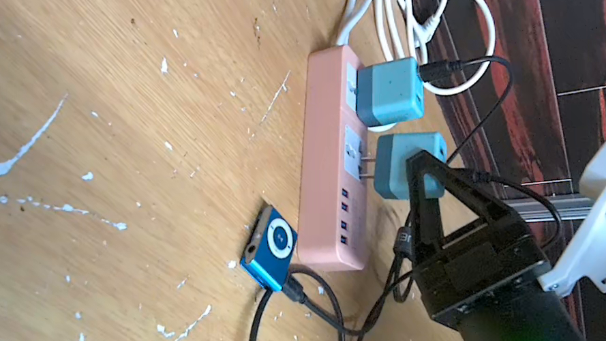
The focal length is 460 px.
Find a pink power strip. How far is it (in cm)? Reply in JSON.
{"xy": [330, 234], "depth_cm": 30.0}
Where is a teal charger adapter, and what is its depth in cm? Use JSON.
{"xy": [390, 86], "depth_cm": 33.0}
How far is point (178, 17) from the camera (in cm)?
24.7
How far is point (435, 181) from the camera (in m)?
0.29
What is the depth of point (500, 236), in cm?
23.7
